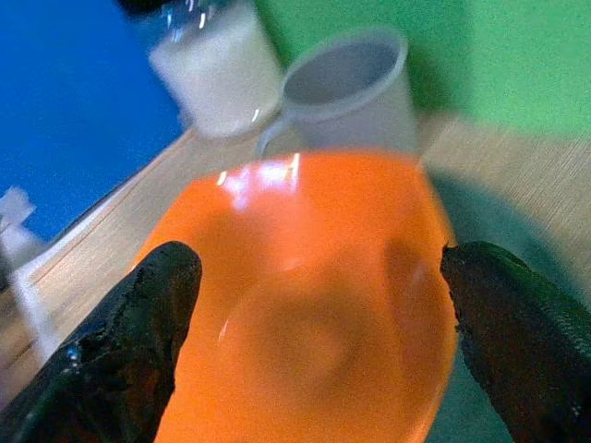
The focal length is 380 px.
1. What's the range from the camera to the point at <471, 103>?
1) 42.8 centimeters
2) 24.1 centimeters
2) 24.1 centimeters
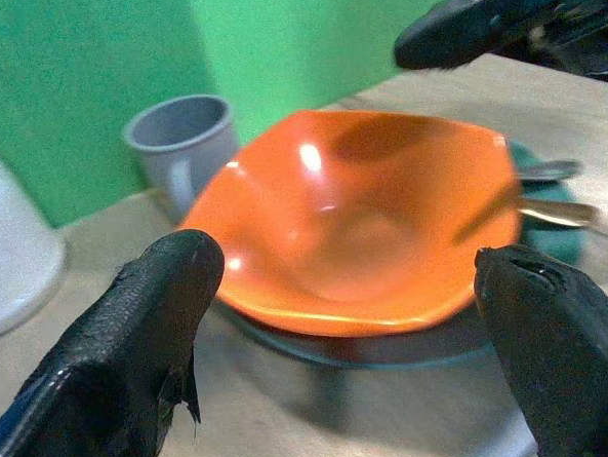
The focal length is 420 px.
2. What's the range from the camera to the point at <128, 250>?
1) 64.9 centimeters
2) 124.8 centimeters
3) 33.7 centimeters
3) 33.7 centimeters
